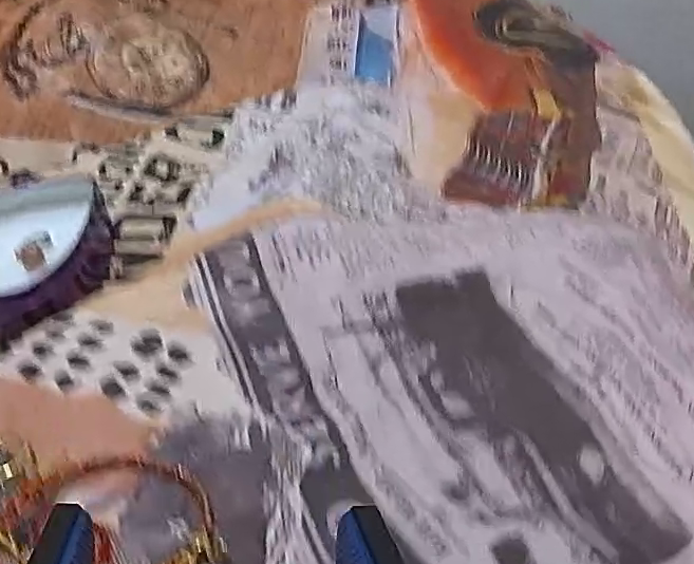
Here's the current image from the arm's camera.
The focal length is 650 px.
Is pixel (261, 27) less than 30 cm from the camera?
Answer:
No
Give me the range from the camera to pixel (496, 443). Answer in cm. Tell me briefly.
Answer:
The camera's distance to pixel (496, 443) comes out to 24.0 cm.
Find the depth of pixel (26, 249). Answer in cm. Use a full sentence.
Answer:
Seen from the camera, pixel (26, 249) lies at a depth of 30.3 cm.
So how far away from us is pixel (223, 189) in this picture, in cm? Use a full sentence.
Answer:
From the look of it, pixel (223, 189) is 38.8 cm from the camera.
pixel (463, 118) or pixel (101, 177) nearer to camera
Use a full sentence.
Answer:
In the comparison between pixel (463, 118) and pixel (101, 177), the closer to the camera is pixel (101, 177).
